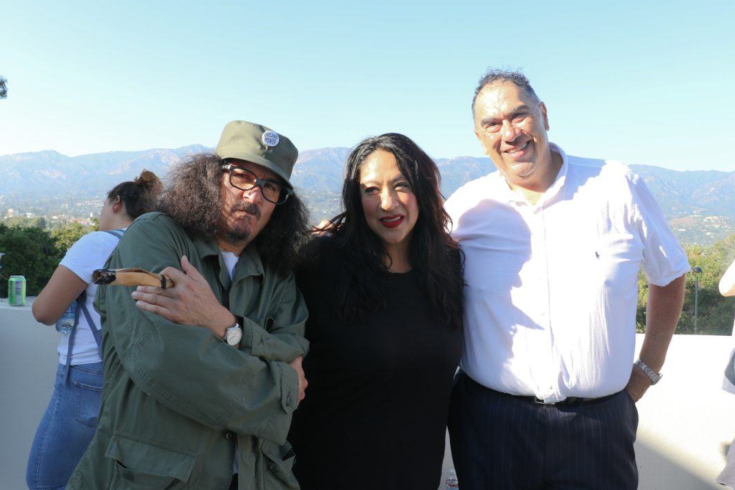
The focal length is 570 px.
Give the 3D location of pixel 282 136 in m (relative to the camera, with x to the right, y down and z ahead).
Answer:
(-0.27, -0.35, 1.82)

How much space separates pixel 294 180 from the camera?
226 cm

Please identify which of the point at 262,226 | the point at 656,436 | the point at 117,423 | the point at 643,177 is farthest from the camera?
the point at 656,436

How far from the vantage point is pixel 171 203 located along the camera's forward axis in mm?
1726

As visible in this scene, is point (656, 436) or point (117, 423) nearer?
point (117, 423)

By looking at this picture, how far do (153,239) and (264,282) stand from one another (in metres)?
0.38

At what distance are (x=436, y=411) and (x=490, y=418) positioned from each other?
19cm

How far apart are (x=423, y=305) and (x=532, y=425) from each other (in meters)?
0.53

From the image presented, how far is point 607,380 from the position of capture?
1.91 meters

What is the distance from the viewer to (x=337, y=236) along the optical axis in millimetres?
2170

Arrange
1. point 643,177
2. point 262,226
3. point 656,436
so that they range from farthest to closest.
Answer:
point 656,436
point 643,177
point 262,226

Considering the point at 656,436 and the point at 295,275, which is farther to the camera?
the point at 656,436

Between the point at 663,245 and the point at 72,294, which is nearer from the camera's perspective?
the point at 663,245

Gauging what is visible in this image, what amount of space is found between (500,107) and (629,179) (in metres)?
0.53

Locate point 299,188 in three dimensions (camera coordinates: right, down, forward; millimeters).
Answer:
(-256, -213, 2141)

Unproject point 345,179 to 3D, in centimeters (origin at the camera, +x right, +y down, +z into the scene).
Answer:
(-9, -25, 220)

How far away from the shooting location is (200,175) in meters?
1.77

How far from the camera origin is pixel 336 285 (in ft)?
6.54

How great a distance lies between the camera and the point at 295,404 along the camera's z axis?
63.1 inches

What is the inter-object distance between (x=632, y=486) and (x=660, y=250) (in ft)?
2.68

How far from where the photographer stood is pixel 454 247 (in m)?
2.19

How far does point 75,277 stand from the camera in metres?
2.40

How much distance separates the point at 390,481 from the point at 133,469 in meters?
0.84
